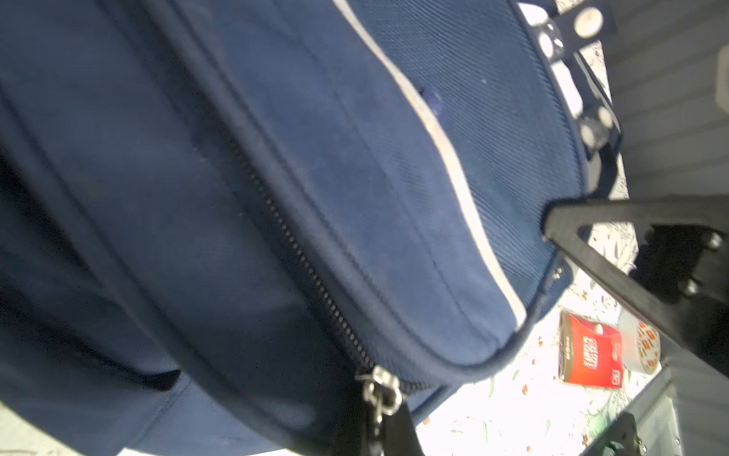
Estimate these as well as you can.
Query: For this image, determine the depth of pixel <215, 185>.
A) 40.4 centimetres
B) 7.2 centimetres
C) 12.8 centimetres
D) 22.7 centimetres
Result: B
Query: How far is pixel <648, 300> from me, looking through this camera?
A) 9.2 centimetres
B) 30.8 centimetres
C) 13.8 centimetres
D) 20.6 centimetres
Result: C
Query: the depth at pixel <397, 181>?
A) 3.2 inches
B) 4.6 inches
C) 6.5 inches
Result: A
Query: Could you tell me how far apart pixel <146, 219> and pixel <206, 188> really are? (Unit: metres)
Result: 0.015 metres
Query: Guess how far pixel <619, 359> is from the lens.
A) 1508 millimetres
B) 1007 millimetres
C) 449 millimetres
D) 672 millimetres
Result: C
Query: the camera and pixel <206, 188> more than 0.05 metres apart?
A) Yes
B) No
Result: A
